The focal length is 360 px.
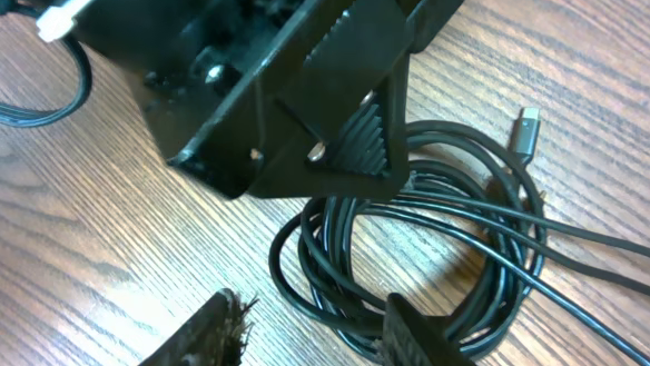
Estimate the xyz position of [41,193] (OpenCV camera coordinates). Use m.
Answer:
(-0.181, 0.006, 0.225)

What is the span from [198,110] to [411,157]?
157mm

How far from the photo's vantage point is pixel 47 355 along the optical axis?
217 mm

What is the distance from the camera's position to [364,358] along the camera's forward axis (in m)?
0.199

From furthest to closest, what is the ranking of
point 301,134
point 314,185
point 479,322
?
point 479,322 > point 314,185 > point 301,134

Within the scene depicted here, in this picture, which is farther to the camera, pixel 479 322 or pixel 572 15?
pixel 572 15

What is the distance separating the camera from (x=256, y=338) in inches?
8.10

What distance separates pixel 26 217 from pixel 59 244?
0.097 feet

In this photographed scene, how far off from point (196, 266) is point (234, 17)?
17.4 cm

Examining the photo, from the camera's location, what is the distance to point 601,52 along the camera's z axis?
19.8cm

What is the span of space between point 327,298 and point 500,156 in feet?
0.370

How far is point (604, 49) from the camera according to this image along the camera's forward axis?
0.198 meters

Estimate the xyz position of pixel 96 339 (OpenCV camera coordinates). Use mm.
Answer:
(-138, 95, 215)

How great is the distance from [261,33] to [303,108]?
0.017 metres

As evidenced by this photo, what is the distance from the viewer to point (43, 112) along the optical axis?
22.7 centimetres

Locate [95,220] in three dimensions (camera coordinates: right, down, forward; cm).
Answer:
(-14.3, 2.3, 22.0)

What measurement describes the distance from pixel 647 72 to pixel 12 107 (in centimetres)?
38.0

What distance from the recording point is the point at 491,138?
0.200m

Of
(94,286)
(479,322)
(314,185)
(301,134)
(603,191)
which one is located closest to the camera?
(301,134)

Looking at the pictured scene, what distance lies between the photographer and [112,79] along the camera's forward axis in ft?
0.739

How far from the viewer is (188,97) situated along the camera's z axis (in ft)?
0.231

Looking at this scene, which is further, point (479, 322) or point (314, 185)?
point (479, 322)
